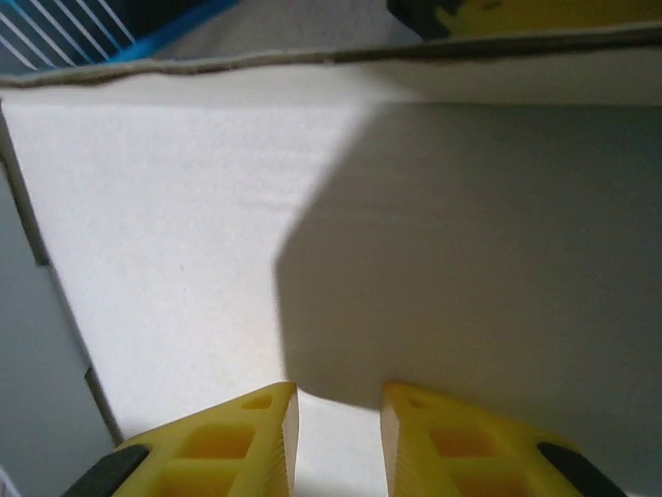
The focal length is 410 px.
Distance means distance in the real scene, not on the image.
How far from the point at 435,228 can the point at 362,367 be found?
0.116ft

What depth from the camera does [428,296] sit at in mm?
78

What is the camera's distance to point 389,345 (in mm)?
84

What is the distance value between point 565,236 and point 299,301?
0.051m

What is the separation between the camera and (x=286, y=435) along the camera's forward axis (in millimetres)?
76

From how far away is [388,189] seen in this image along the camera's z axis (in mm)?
70

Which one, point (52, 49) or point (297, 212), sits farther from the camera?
point (52, 49)

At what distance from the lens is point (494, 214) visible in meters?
0.069

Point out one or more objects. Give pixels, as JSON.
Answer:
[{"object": "broad white panel", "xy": [207, 228]}]

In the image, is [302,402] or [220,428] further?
[302,402]

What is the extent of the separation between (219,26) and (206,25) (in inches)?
0.92

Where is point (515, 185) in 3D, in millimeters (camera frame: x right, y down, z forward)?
(30, -11, 67)

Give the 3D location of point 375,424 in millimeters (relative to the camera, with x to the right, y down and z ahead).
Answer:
(10, 40, 95)

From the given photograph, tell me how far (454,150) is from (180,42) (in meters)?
0.418

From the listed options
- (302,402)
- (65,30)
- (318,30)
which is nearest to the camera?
(302,402)

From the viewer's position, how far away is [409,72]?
63 millimetres

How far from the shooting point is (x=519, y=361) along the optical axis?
0.078 metres

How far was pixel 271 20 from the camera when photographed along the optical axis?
356 mm
